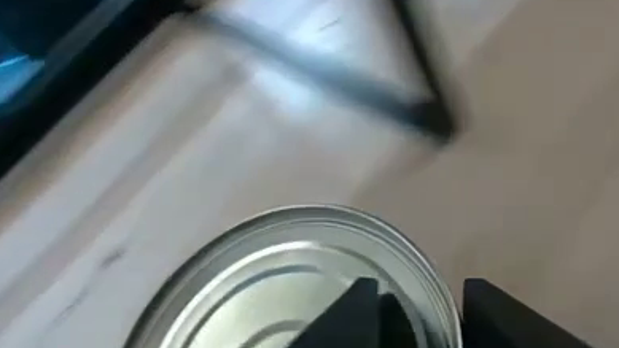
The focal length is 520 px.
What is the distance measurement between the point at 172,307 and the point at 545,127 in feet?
0.367

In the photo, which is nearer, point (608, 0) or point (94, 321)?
point (608, 0)

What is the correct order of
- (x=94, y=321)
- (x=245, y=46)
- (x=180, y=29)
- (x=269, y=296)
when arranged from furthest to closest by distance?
(x=180, y=29) → (x=245, y=46) → (x=94, y=321) → (x=269, y=296)

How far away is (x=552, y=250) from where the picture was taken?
12.6cm

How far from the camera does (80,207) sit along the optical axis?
23.2 cm

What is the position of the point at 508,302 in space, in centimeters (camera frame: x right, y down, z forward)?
(3.5, 2.3, 8.7)

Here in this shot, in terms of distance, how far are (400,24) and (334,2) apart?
38mm

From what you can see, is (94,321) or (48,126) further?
(48,126)

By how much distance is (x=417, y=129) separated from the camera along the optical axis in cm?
16.8

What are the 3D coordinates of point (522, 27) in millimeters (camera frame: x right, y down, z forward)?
(72, -49, 169)

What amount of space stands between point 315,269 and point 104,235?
5.52 inches

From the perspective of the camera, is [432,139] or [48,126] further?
[48,126]

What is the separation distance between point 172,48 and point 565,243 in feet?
0.674

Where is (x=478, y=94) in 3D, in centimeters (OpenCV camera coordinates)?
(5.5, -2.6, 16.3)

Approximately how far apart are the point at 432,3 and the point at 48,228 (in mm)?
185

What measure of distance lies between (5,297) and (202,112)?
111 mm

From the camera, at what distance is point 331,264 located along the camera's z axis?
3.95 inches

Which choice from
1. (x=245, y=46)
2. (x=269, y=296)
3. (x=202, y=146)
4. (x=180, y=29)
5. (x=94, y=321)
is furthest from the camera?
(x=180, y=29)

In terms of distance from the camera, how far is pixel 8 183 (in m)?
0.269

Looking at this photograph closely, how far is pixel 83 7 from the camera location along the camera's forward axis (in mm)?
295

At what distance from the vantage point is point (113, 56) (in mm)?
286

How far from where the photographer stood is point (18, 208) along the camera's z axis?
25.3cm

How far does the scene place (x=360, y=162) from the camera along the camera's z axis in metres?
0.172
